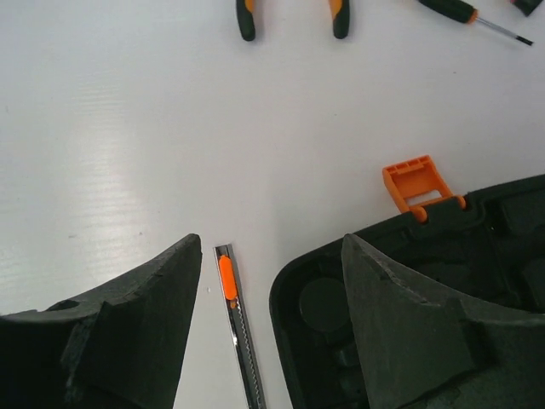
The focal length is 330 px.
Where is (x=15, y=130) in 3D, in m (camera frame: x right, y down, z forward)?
(-0.186, -0.053, 0.235)

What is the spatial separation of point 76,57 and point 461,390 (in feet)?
0.97

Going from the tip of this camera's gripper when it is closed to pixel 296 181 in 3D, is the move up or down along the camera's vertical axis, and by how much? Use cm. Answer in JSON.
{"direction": "up", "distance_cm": 3.3}

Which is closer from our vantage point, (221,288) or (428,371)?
(428,371)

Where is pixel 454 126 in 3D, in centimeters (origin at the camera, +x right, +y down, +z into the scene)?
(13.7, -5.9, 25.2)

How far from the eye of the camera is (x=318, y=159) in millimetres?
243

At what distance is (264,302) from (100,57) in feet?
0.71

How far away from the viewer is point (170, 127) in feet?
0.79

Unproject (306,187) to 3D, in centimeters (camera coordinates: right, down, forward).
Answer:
(2.3, -1.2, 24.0)

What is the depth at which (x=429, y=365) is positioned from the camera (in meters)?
0.07

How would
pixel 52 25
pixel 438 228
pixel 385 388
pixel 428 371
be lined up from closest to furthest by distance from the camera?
pixel 428 371 → pixel 385 388 → pixel 438 228 → pixel 52 25

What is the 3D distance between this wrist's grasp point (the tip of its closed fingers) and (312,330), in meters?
0.09

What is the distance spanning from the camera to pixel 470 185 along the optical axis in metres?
0.25

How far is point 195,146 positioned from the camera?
24.0 centimetres

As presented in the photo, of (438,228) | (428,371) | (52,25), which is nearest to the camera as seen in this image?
(428,371)

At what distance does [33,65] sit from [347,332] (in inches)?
11.46

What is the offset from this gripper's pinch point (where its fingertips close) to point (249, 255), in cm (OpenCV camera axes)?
(-1.6, 1.9, 8.3)

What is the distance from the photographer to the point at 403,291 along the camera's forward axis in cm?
8.5

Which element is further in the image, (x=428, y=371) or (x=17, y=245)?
(x=17, y=245)

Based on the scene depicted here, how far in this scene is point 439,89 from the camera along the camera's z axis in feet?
0.84

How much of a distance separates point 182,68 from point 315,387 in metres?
0.24

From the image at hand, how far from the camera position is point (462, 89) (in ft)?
0.84

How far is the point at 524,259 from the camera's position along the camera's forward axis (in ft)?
0.71

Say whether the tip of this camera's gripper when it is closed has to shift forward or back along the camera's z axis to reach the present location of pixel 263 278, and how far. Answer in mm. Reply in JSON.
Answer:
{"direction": "forward", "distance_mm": 81}

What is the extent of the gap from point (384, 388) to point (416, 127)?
206 millimetres

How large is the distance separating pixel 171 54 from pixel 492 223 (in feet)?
0.84

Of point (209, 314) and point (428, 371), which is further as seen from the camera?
point (209, 314)
